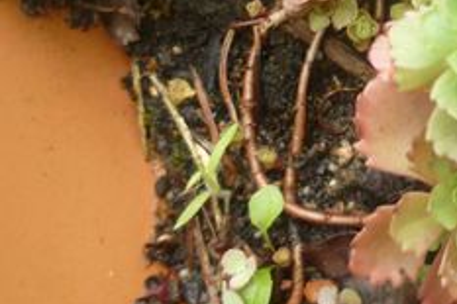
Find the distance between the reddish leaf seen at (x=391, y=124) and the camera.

0.314 metres

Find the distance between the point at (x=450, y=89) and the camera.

0.297 metres

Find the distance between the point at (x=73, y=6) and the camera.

0.381 metres

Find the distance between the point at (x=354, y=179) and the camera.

0.367 metres

